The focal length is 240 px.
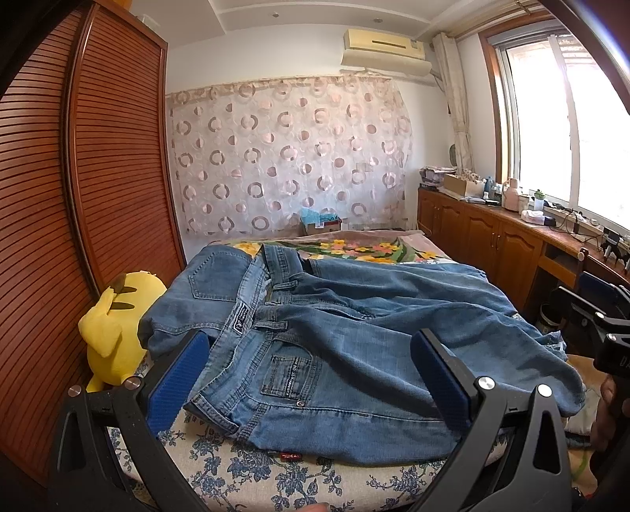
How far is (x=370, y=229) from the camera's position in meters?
2.361

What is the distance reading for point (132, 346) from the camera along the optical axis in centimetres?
50.6

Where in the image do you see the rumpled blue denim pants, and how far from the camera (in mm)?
(335, 327), 327 mm

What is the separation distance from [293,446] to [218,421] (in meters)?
0.084

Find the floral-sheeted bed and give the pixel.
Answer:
(244,469)

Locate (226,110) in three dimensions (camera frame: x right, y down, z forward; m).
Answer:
(-0.771, -1.410, 1.853)

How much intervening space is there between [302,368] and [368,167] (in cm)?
222.5

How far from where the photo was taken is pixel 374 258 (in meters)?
1.333

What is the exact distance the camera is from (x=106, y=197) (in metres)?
0.647

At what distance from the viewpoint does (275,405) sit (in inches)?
9.61

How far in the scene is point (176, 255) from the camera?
1.301 m

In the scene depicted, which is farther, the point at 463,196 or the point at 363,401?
the point at 463,196

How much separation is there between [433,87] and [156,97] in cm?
252.7

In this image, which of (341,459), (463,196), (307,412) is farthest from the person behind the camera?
(463,196)

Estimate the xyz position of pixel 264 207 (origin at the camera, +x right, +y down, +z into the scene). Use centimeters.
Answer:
(-42.3, -51.9, 226.3)

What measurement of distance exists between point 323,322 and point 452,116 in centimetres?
255.6

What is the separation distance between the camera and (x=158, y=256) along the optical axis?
3.529 feet

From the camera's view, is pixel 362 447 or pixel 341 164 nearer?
pixel 362 447

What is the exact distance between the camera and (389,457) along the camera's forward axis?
17.5 centimetres
